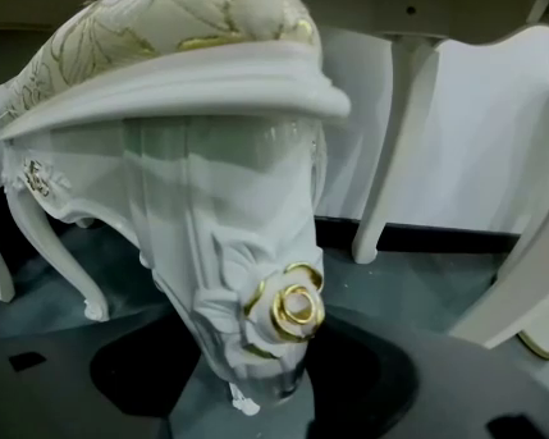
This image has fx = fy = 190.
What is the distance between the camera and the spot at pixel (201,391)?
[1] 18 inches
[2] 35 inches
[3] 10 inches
3
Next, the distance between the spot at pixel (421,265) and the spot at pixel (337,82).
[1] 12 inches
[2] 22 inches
2
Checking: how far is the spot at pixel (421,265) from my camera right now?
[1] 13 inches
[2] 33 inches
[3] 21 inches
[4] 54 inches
3
